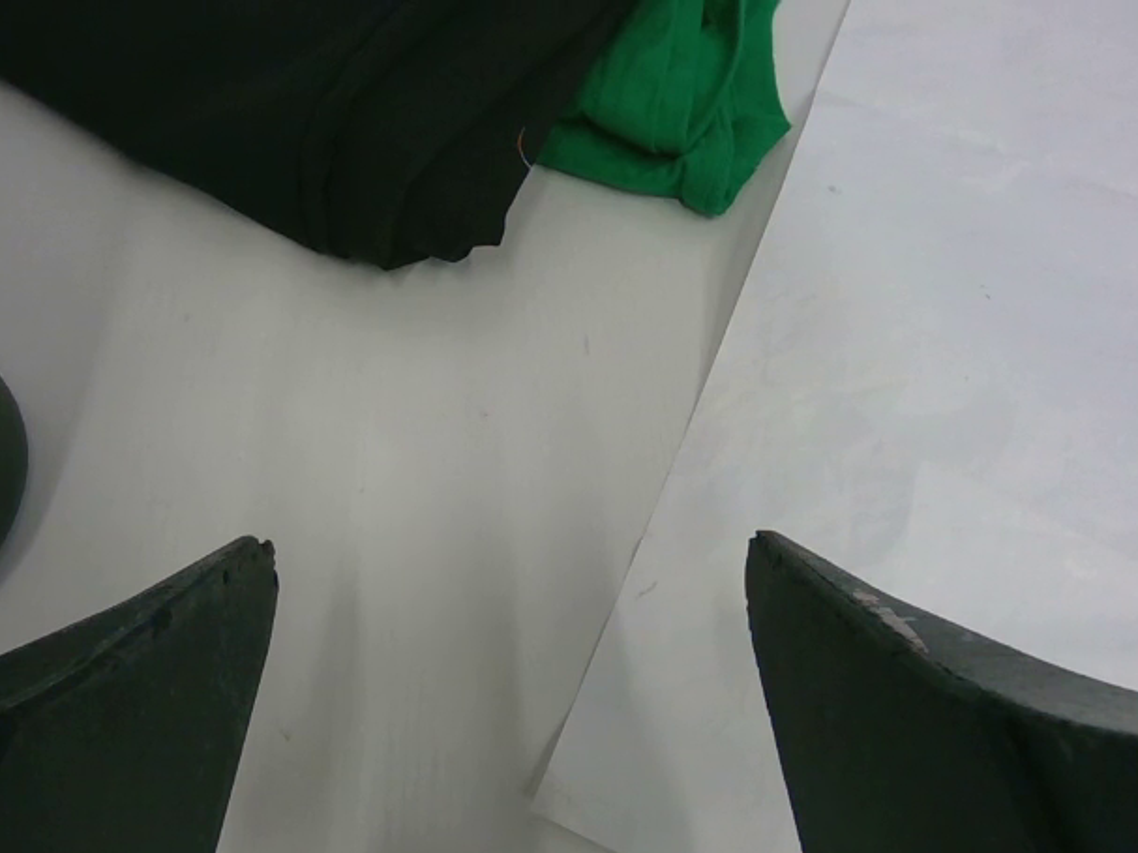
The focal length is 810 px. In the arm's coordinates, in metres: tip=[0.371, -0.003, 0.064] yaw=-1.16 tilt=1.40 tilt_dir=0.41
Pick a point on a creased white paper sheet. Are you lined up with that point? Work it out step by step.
Creased white paper sheet: at (1000, 411)
Going straight down, the gripper lands at: (507, 636)
Gap right in the image ~ 0.139 m
Gap up in the image ~ 0.063 m
Image right, in the arm's axes = (cos(yaw), sin(yaw)) = (cos(-1.16), sin(-1.16)) = (0.399, -0.917)
Image up, in the arm's axes = (-sin(yaw), cos(yaw)) = (0.917, 0.399)
Move = gap right * image right + gap up * image up = 0.139 * (0.399, -0.917) + 0.063 * (0.917, 0.399) = (0.113, -0.102) m
Goal = tip + move = (0.371, -0.003) + (0.113, -0.102) = (0.484, -0.105) m
Length of the move = sqrt(0.113**2 + (-0.102)**2) = 0.152 m
Lined up (within 0.02 m)? 0.152 >= 0.02, so no
